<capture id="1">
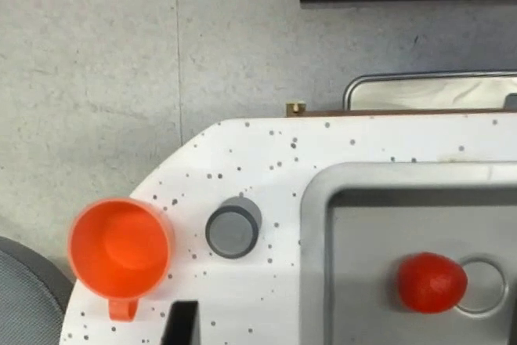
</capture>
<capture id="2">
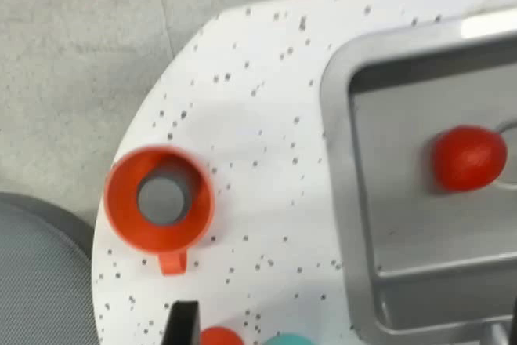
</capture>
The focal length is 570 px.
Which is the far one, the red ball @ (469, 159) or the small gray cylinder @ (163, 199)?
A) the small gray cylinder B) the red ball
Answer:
B
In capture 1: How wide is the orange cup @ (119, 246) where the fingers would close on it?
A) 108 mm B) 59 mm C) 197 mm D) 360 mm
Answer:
B
